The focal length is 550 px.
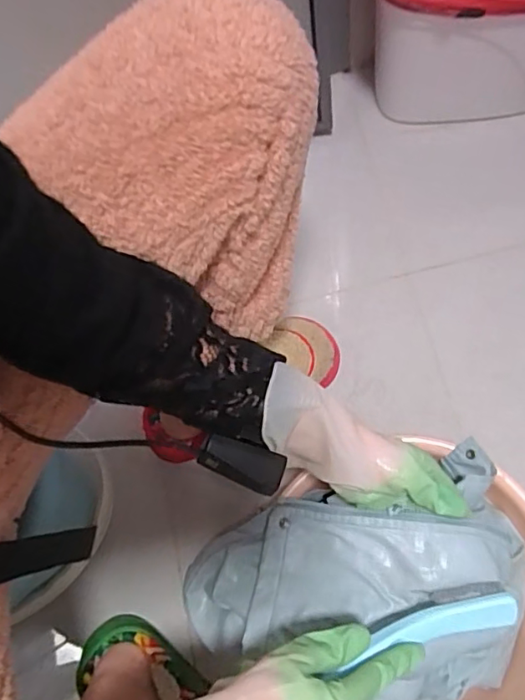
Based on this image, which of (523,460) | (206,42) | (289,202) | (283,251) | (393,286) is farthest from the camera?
(393,286)

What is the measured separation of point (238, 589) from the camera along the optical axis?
548 millimetres

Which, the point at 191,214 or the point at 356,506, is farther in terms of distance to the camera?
the point at 356,506

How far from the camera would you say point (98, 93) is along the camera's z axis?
37.6 cm

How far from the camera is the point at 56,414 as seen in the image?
48.3cm

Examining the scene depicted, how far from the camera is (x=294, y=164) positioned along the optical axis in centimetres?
43.3

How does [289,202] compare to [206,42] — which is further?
[289,202]

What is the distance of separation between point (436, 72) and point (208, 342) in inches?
22.62

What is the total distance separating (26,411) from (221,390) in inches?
5.96

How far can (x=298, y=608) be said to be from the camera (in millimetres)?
483

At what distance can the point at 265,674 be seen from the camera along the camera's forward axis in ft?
1.237

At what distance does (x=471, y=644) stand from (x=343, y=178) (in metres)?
0.648

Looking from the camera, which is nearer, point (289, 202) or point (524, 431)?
point (289, 202)

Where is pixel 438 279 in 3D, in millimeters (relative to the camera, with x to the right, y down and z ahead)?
(264, -105, 781)

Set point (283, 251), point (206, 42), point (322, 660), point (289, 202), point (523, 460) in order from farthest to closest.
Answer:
point (523, 460), point (283, 251), point (289, 202), point (322, 660), point (206, 42)

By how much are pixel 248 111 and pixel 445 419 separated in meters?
0.506

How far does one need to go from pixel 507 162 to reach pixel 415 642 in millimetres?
721

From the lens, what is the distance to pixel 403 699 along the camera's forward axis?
496 millimetres

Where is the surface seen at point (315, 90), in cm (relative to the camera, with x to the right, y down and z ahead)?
(4.3, -19.8, 41.7)

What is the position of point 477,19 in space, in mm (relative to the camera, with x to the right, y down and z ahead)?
(271, -414, 653)

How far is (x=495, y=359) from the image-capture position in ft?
2.437

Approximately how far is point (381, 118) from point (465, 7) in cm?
23.0

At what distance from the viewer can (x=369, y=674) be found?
39.6cm
